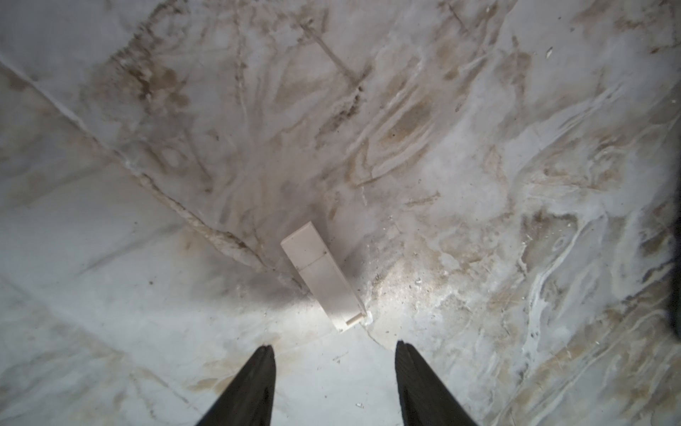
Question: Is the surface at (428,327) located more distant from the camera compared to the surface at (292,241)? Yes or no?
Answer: yes

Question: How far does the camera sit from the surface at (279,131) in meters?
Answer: 0.110m

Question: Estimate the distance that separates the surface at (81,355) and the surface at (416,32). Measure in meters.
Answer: 0.224m

